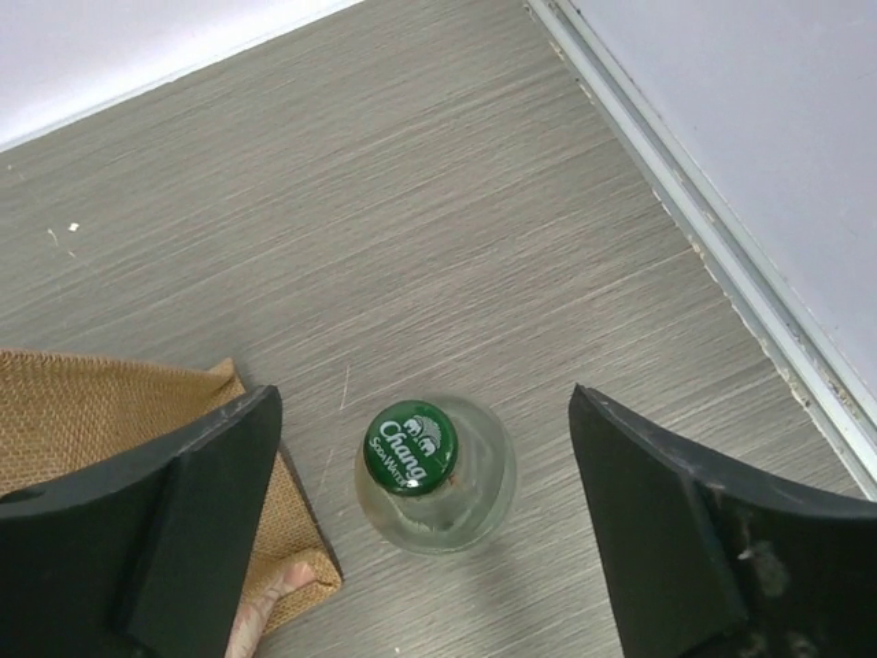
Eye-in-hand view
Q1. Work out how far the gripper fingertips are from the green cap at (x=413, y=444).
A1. It measures 13 millimeters.

